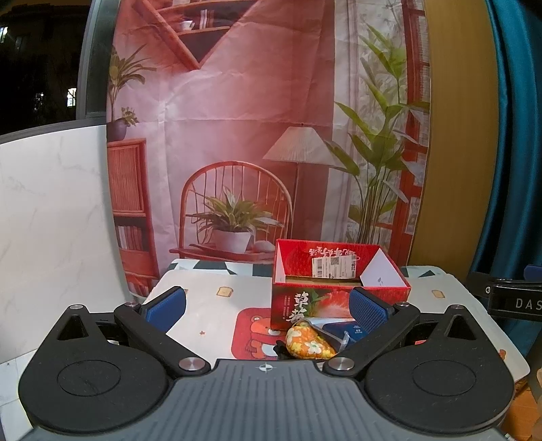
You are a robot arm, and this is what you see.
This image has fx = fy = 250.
<question>Point to an orange floral soft pouch, then give the depth in centimeters. (Use null if it's out of view.)</question>
<answer>308,344, 40.0 centimetres</answer>
<question>Work out how far the printed room backdrop at 254,135 is from the camera's viewpoint. Give it in centimeters. (Use null if it's out of view.)</question>
<answer>80.3 centimetres</answer>
